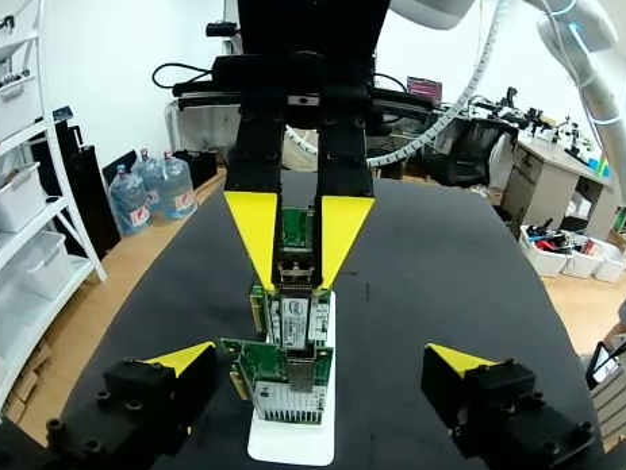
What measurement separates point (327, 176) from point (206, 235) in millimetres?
405

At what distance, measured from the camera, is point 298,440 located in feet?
0.709

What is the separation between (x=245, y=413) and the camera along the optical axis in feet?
0.787

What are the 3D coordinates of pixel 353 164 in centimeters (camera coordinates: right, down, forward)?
(2.1, -3.6, 14.2)

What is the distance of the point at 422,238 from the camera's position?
497 millimetres

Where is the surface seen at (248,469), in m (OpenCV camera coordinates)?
(-0.061, 0.214, 0.190)

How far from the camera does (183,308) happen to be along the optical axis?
349 millimetres

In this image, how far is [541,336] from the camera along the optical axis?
0.300 meters

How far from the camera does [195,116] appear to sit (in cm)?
286.7

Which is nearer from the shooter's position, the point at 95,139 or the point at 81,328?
the point at 81,328

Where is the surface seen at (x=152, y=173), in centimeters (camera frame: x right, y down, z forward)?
(-117.3, -45.5, 180.9)

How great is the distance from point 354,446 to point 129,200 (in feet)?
6.488

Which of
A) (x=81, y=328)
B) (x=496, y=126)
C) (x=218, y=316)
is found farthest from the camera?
(x=496, y=126)

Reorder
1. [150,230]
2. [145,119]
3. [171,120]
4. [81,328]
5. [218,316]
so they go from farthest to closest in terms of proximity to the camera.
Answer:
[171,120], [145,119], [150,230], [81,328], [218,316]

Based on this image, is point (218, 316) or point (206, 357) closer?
point (206, 357)

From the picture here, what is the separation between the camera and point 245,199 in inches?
5.23

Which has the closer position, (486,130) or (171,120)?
(486,130)

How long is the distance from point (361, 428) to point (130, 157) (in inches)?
102.27

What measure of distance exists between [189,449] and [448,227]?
561 mm

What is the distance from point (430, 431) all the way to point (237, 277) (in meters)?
0.327

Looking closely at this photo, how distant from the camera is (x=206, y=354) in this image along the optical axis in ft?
0.312

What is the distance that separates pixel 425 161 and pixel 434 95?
100.3 centimetres

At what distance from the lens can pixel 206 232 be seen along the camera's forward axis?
1.628 ft
